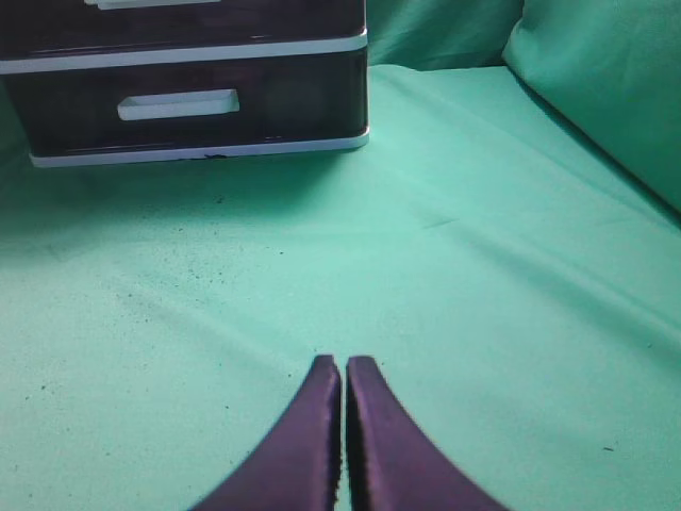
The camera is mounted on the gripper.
Q: Please report the distance between the lens and pixel (533, 249). [millimeters] Digits only.
A: 354
Q: I need to know which is nearer the camera, pixel (173, 64) or pixel (3, 408).
A: pixel (3, 408)
Q: What's the distance from my viewpoint to pixel (645, 232) in millimeters? Digits only.
A: 360
Q: How far is pixel (645, 232) from pixel (3, 408) in millimeters? Digits only.
A: 405
Q: Please report the distance between the lens and pixel (604, 113). [millimeters] Digits only.
A: 447
